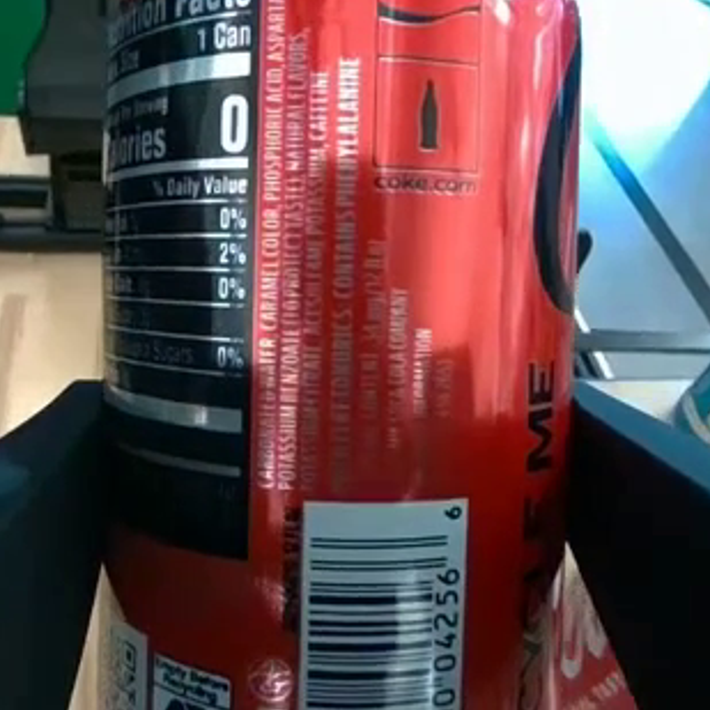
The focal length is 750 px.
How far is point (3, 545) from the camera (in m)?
0.067
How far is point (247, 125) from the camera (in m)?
0.079
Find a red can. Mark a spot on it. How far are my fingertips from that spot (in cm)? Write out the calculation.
Where the fingertips would meet: pixel (352, 421), depth ≈ 10.9 cm
Red can: pixel (343, 72), depth ≈ 7.7 cm
Ahead = object depth - fingertip depth = 7.7 - 10.9 = -3.2 cm
Right of the fingertips ≈ -0.4 cm
Down from the fingertips ≈ -4.2 cm
Total distance = √(ahead² + right² + down²) = √((-3.2)² + (-0.4)² + (-4.2)²) = 5.3 cm
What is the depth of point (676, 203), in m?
2.298
